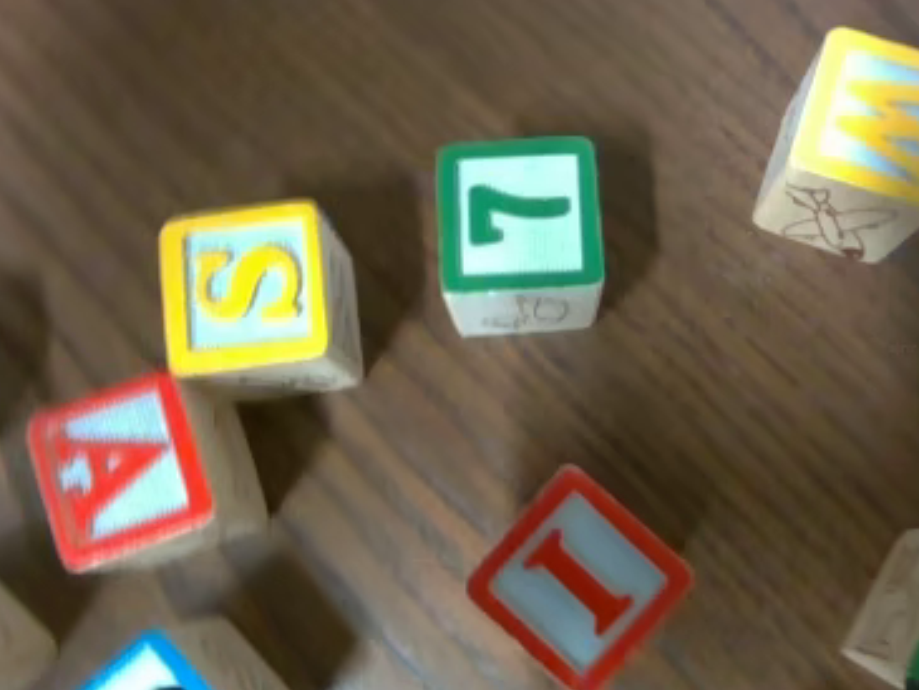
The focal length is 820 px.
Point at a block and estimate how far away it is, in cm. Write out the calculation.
Position in the image: (877, 119)
Opposite edges: (834, 253), (899, 46)
Apparent span = √((899 − 834)² + (253 − 46)²) = 217 px
Actual span ≈ 4.1 cm
Distance = focal length × actual span / apparent span = 820 × 4.1 / 217 = 15.5 cm
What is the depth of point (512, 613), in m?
0.142
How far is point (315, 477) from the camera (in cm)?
17.6
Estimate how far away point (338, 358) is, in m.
0.158
